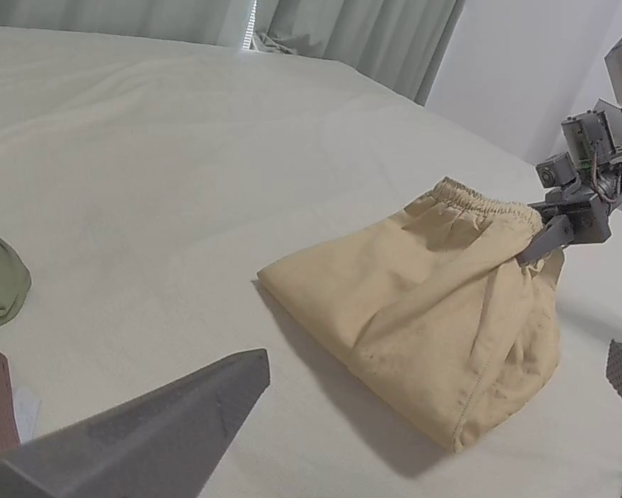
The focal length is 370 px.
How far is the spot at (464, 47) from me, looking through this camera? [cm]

187.1 cm

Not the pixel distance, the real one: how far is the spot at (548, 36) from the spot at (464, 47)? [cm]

53.0 cm

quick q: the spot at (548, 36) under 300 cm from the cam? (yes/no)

Yes

